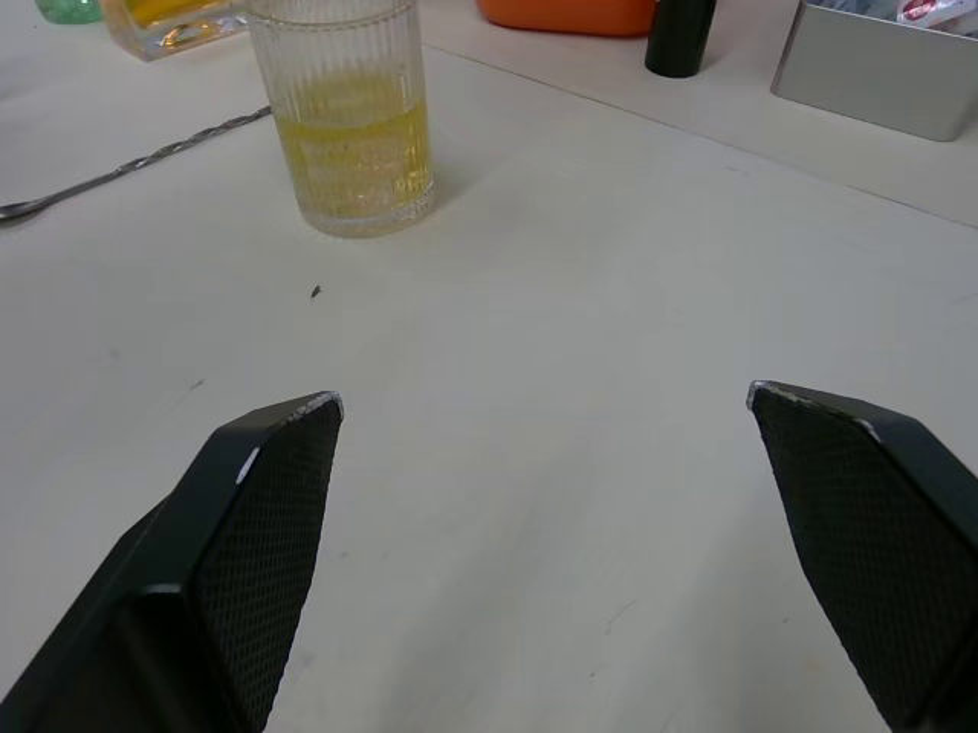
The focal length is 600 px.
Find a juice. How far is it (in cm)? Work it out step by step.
Pixel: (355, 141)
Opposite edges: (344, 73), (371, 233)
Apparent size = sqrt((371 - 344)^2 + (233 - 73)^2) = 162 px
Physical size ≈ 7.1 cm
Distance from the camera = focal length * physical size / apparent size = 600 * 7.1 / 162 = 26.3 cm
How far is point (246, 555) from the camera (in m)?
0.065
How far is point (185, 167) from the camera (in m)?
0.324
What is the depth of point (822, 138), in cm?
34.4
